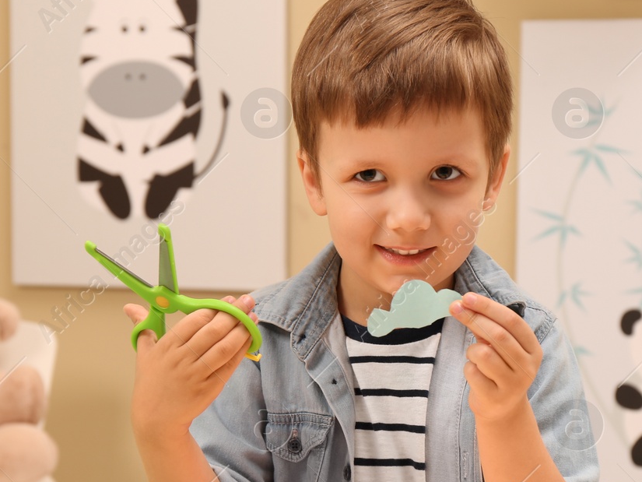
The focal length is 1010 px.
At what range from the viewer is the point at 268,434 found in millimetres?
930

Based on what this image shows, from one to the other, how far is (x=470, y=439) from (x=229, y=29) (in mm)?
1335

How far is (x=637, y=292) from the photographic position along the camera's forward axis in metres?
1.83

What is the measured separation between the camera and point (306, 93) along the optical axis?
3.05 feet

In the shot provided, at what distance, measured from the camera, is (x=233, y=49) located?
2061 mm

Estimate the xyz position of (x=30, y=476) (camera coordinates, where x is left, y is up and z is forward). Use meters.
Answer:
(0.53, -0.43, 1.90)

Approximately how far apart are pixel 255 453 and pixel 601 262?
1.11 m

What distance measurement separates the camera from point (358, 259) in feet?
2.88

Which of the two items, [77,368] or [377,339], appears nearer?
[377,339]

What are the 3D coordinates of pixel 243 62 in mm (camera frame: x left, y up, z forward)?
(151, 355, 2054)

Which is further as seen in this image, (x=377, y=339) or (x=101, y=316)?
(x=101, y=316)

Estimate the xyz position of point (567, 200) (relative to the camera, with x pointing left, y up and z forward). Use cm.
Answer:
(-46, 8, 187)

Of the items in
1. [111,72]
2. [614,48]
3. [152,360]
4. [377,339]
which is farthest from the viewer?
[111,72]

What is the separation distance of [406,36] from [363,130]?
95mm

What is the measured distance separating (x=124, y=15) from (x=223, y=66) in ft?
0.79

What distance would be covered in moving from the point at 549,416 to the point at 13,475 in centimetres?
128

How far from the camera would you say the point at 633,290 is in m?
1.83

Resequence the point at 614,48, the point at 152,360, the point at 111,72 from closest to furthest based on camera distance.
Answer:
the point at 152,360
the point at 614,48
the point at 111,72

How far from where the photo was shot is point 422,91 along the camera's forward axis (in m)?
0.84

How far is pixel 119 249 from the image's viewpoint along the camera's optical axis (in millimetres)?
2145

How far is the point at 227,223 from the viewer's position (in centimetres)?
207

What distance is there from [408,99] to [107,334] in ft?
4.85

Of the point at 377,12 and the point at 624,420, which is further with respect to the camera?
the point at 624,420
